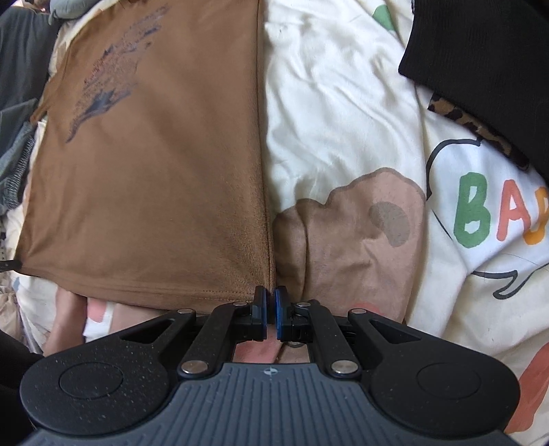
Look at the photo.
- Find the distance between pixel (x=289, y=277) and the brown T-shirt at (x=165, y=189).
- It comes to 4.8 in.
- Find the distance between pixel (x=267, y=251) and the leopard-print cloth at (x=474, y=127).
- It comes to 6.6 in.
- Find the distance between pixel (x=229, y=51) and pixel (x=162, y=408).
- It comes to 11.1 in.
- Find the distance between pixel (x=61, y=230) and pixel (x=210, y=58).
- It comes to 12.0 in.
- So how far away from us is the brown T-shirt at (x=165, y=189) in this picture?
- Its depth is about 7.6 in.
- is pixel (x=162, y=408) more distant from the lens than pixel (x=464, y=219)
Answer yes or no.
- No.
- Is the leopard-print cloth at (x=474, y=127) less than 9.4 in away from where the picture was taken? Answer yes or no.
- Yes.
- Which is closer to where the photo was taken from, pixel (x=210, y=58) or pixel (x=267, y=251)?
- That would be pixel (x=267, y=251).
